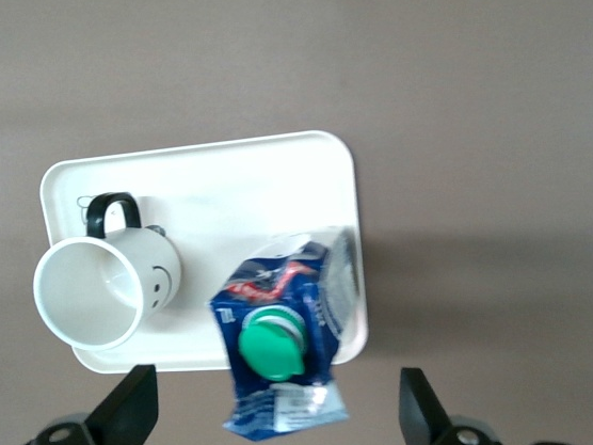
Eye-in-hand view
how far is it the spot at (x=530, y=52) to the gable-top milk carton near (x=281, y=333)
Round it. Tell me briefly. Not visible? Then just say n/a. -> My estimate is 32 cm.
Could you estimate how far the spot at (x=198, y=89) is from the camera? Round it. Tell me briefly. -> It's about 39 cm away.
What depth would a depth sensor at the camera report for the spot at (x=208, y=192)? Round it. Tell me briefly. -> The camera is 40 cm from the spot at (x=208, y=192).
